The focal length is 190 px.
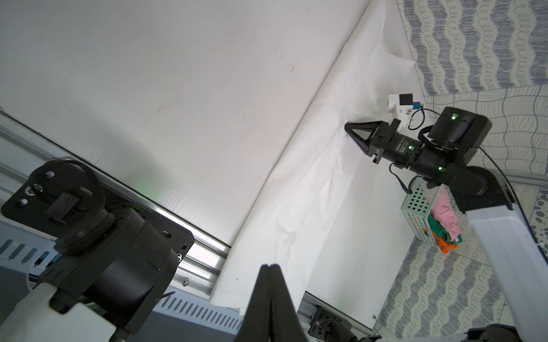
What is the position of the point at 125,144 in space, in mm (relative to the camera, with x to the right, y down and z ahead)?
(-191, -27, 254)

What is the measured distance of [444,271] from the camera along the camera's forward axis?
689mm

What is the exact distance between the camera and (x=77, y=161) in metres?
0.226

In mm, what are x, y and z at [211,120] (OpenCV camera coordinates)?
(-93, -69, 306)

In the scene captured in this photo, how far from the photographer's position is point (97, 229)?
0.551 ft

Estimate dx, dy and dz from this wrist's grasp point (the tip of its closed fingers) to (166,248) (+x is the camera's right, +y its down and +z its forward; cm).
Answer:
(-10.0, 2.3, 8.8)

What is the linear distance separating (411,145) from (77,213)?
21.27 inches

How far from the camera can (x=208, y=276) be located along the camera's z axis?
0.338 metres

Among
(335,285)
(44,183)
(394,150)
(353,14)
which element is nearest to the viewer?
(44,183)

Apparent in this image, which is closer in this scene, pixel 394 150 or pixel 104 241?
pixel 104 241

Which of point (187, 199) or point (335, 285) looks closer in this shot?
point (187, 199)

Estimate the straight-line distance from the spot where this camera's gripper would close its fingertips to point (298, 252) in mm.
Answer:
382

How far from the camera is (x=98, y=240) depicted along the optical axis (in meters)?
0.154

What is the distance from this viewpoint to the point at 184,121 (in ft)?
0.938

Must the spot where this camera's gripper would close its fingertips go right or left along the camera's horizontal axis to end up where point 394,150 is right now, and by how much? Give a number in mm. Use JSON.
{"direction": "right", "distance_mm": 250}

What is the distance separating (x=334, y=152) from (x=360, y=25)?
0.283 metres

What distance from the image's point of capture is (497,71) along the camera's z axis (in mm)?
513

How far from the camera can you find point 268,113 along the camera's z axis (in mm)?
356

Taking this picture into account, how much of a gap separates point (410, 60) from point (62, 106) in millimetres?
789

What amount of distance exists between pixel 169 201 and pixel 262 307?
268 mm

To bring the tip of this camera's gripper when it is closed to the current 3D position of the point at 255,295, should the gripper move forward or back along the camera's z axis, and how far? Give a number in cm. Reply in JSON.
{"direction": "back", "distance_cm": 2.2}

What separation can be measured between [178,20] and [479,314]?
1.034 metres

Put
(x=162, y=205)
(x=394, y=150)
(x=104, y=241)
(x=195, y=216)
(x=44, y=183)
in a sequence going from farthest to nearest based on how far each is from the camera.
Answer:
(x=394, y=150) → (x=195, y=216) → (x=162, y=205) → (x=44, y=183) → (x=104, y=241)

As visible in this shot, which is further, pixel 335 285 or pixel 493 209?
pixel 335 285

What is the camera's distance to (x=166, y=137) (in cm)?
27.7

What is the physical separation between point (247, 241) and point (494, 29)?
739 mm

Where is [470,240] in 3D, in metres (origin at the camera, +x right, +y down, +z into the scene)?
(0.722, 0.250, 0.691)
